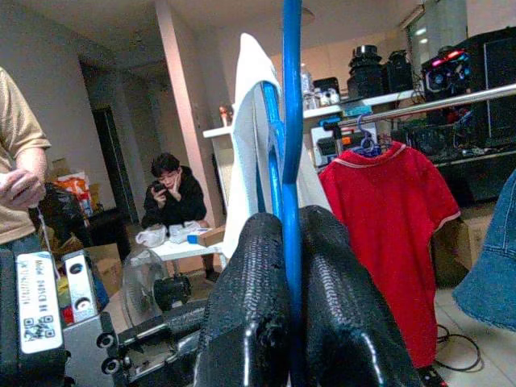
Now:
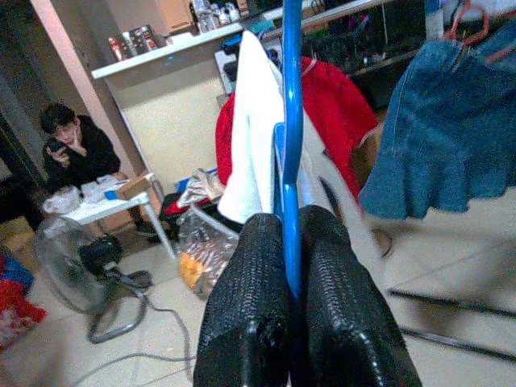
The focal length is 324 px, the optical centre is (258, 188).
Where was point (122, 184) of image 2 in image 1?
[203, 231]
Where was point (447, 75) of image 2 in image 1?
out of view
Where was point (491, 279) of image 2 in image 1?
out of view
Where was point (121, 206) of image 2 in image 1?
[198, 251]
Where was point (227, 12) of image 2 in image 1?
[328, 95]
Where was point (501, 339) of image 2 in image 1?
out of view
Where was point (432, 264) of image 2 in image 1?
out of view
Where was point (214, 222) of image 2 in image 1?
hidden
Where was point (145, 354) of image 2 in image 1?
out of view
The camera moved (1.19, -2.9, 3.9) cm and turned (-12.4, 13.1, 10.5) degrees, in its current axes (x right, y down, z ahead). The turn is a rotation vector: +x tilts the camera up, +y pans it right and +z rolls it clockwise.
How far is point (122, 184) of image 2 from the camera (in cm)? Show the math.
Same point in image 1: (203, 231)
Lens distortion: small
Corrected for the turn = (203, 231) rotated by (12.4, -13.1, -10.5) degrees = (126, 178)
Shift in y = 178 - 184 = -6 px, too small to triangulate
Depth ≈ 152.9 cm
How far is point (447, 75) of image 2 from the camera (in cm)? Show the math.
Same point in image 1: out of view, so can't triangulate
Depth ≈ 56.2 cm
